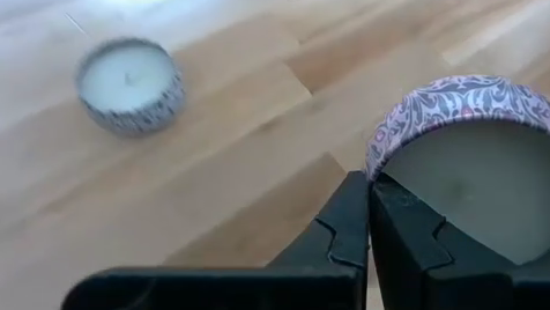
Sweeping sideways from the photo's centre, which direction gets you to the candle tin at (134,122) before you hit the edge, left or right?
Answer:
left
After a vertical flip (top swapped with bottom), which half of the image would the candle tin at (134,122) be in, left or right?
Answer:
left
